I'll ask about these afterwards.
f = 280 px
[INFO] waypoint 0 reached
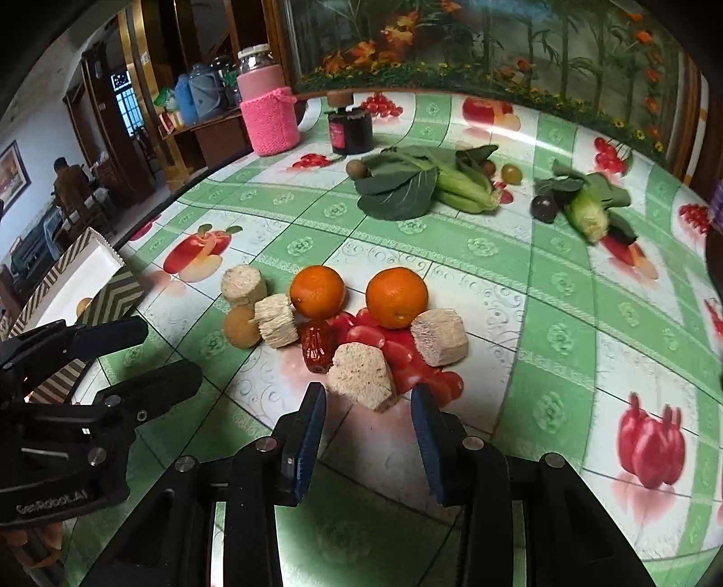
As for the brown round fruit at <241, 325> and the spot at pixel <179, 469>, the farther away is the brown round fruit at <241, 325>.
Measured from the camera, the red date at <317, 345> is 5 in away.
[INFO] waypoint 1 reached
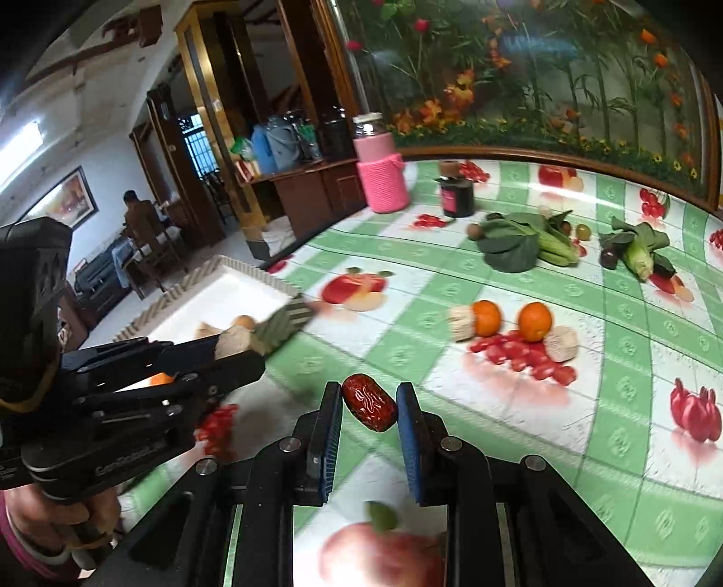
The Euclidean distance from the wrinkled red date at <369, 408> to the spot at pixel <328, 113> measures 67 in.
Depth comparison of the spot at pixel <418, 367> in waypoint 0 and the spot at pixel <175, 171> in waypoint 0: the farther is the spot at pixel <175, 171> in waypoint 0.
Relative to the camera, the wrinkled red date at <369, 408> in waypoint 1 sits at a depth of 4 in.
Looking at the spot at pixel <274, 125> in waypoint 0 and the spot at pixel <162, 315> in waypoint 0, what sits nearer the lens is the spot at pixel <162, 315> in waypoint 0.
